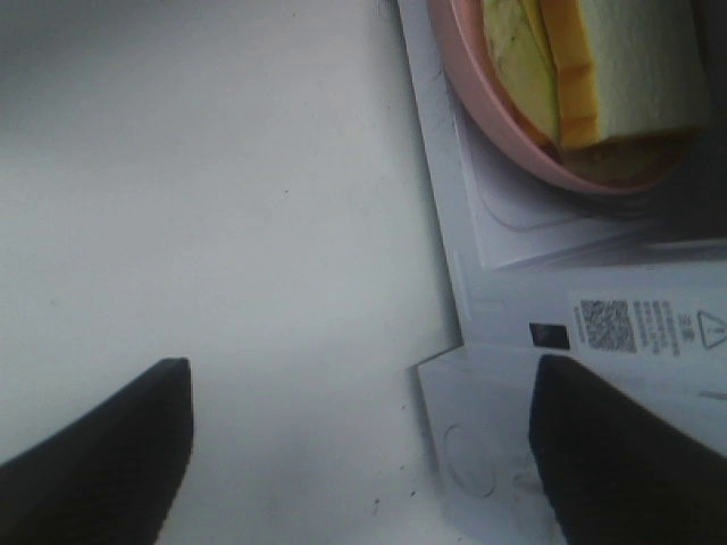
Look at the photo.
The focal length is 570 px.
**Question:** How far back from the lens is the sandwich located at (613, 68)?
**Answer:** 28.0 centimeters

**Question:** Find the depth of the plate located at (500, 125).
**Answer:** 27.2 centimeters

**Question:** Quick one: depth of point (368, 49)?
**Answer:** 32.7 centimeters

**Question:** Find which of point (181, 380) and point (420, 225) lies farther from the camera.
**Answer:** point (420, 225)

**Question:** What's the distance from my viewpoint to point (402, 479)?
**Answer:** 32.2 centimeters

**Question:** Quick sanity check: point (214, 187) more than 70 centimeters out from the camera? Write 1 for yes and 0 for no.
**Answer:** 0

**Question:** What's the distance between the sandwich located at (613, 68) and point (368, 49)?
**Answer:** 13.1 centimeters

